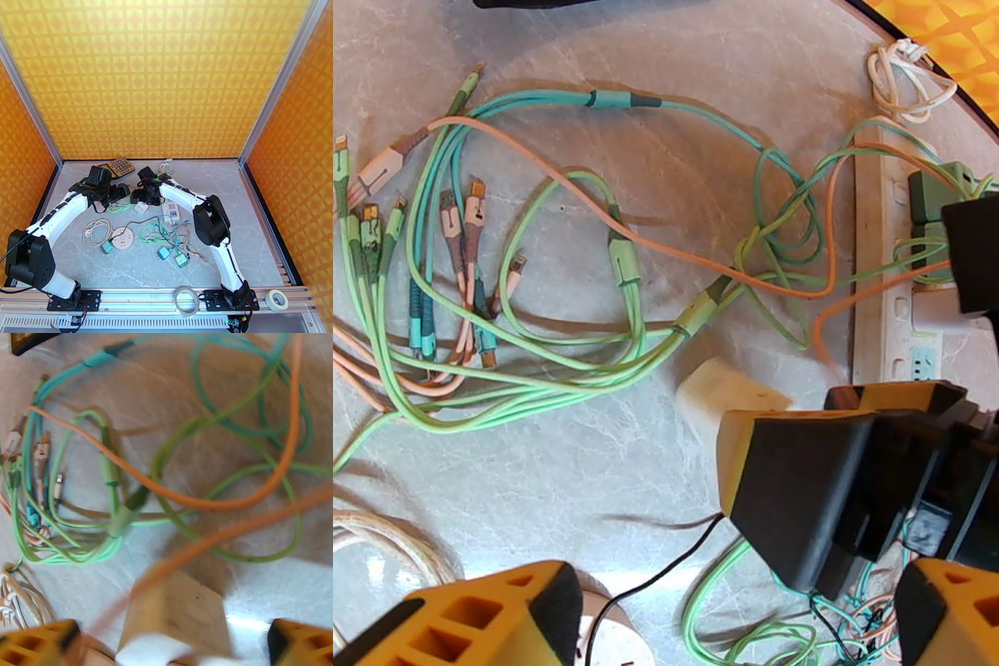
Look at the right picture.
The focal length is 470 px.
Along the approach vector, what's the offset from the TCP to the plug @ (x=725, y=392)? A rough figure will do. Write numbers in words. five inches
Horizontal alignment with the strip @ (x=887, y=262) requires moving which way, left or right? right
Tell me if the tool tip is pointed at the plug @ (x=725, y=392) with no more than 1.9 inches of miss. yep
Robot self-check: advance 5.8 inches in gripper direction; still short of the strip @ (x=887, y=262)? yep
